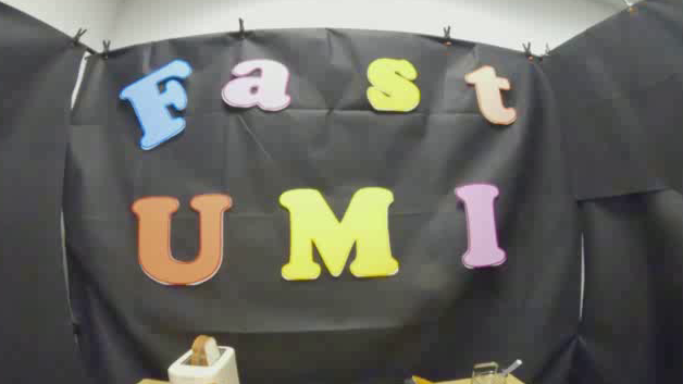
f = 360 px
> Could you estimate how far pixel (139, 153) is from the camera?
1055 mm
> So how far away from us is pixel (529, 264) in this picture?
1090 mm
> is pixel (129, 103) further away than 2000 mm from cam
no
